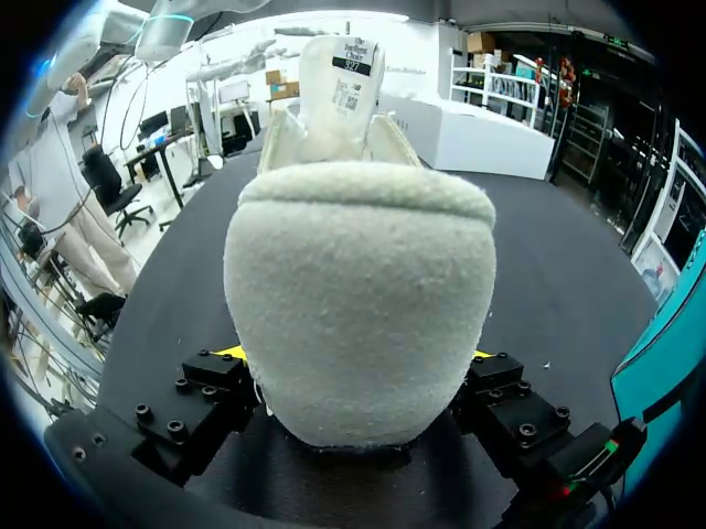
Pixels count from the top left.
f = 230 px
What is the Euclidean distance between the surface at (x=507, y=128) and the surface at (x=178, y=150)? Answer in a sentence.

I get 2610 mm.

How far back from the lens is the surface at (x=387, y=330)? Tell me briefly.

48 mm from the camera.

Find the distance between the surface at (x=448, y=140) and the camera. Tell me briefly.

Depth: 301 mm.

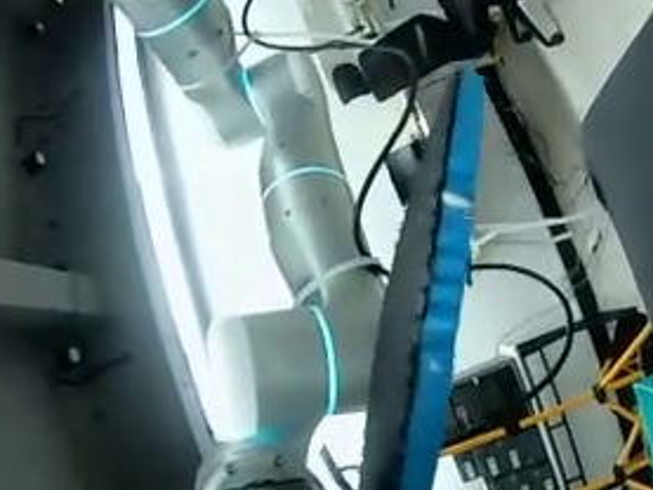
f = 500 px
What is the Euclidean distance between the surface at (x=533, y=76) and the surface at (x=508, y=85)? Answer in a sentence.

I get 501 mm.

How far back from the lens is the surface at (x=100, y=241)? Tell me briefly.

3305 mm from the camera.

Find the distance between the surface at (x=508, y=85) and the camera. Tell me briefly.

Depth: 3115 mm.

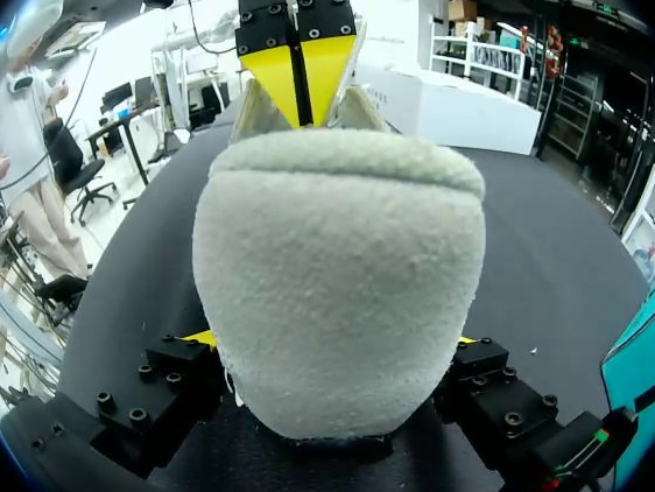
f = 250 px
What is the Euclidean distance between the surface at (x=490, y=126) and the surface at (x=159, y=336)? Answer in a sentence.

I get 495 mm.

How far back from the lens is the surface at (x=225, y=413)? Tell me briefly.

96 mm from the camera.

Find the distance between the surface at (x=159, y=336) and the camera. Tell me briefly.

Depth: 125 mm.

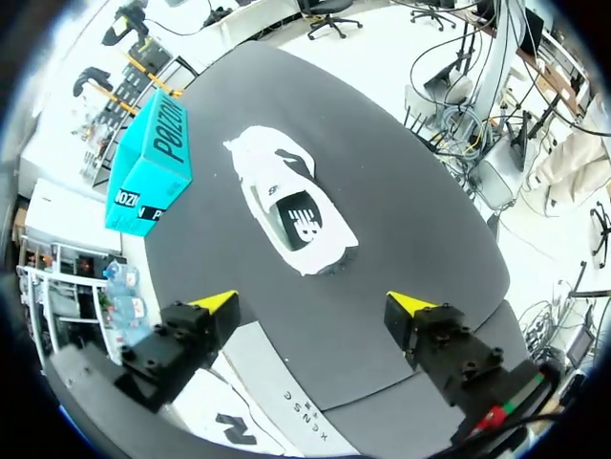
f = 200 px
What is the Euclidean distance between the surface at (x=186, y=225) and the surface at (x=294, y=179)? Answer in a sentence.

I get 320 mm.

How far back from the lens is the surface at (x=294, y=179)? Tell me briefly.

240 mm from the camera.

Find the distance between the surface at (x=186, y=225) and the camera. Tell me briefly.

Depth: 405 mm.

